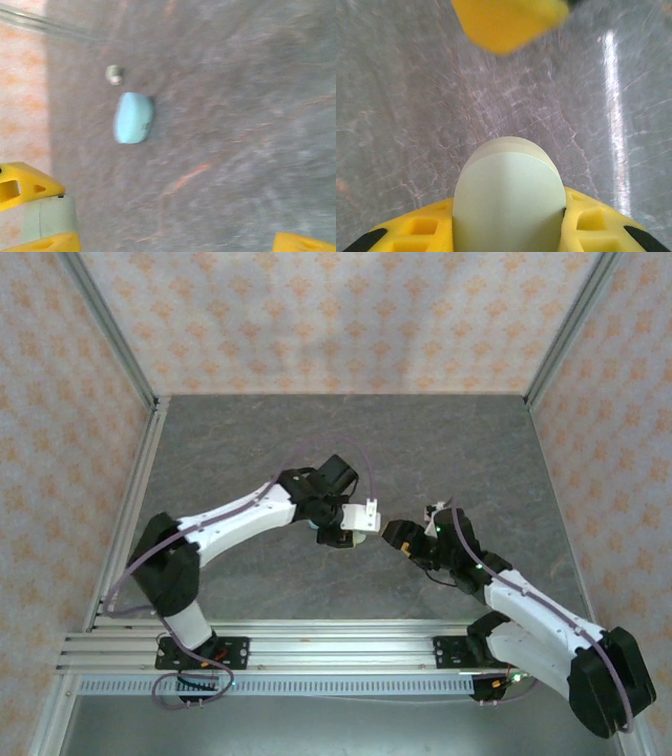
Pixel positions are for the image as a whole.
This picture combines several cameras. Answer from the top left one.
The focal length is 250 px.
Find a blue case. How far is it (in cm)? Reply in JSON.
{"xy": [133, 118], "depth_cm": 26.6}
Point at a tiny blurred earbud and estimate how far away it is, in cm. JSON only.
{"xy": [115, 74], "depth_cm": 33.4}
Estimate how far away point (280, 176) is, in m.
0.163
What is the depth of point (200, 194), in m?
0.222
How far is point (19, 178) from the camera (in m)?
0.134
